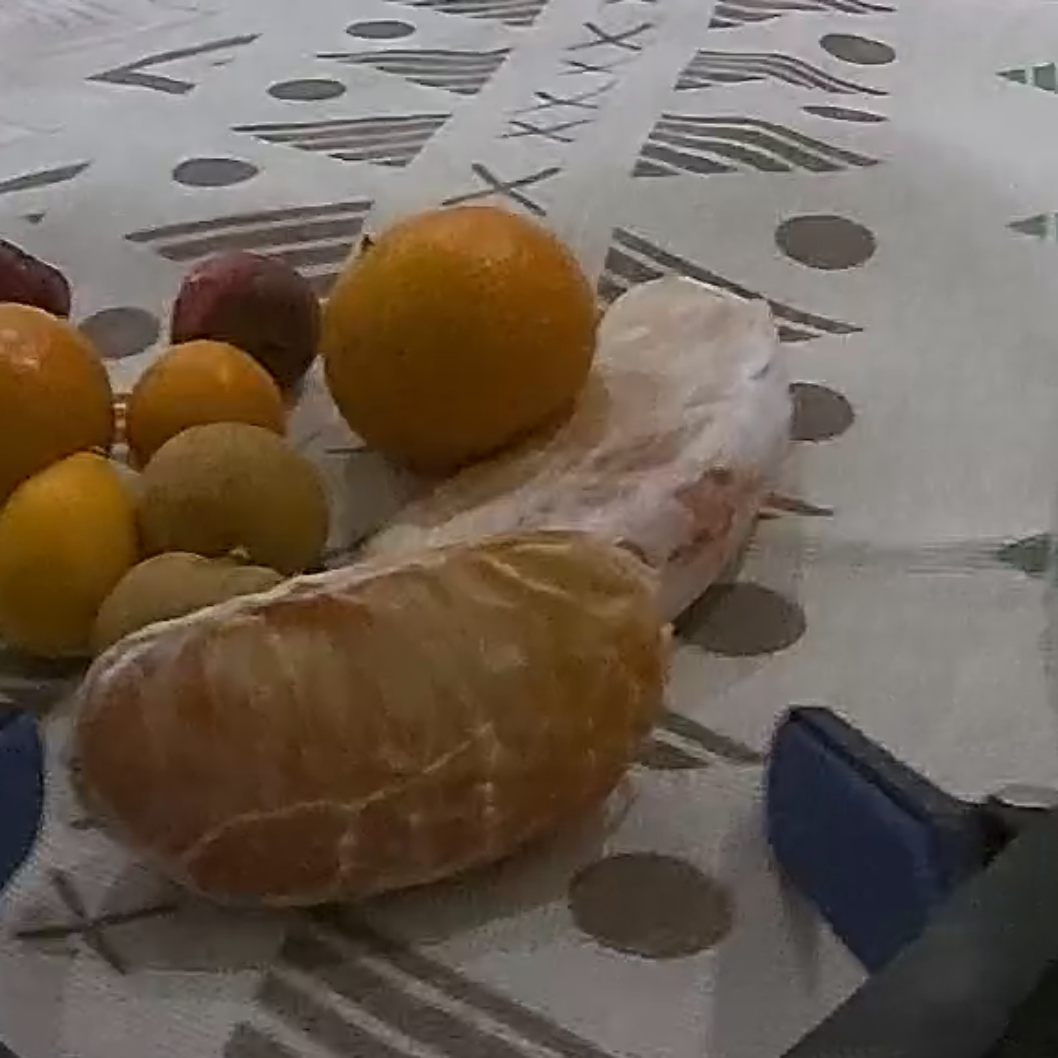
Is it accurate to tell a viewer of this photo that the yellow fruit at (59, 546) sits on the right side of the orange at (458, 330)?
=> No
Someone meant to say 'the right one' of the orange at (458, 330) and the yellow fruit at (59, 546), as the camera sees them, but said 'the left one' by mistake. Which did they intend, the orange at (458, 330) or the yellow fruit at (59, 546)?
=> The orange
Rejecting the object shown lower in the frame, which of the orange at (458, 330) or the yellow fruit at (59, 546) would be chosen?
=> The orange
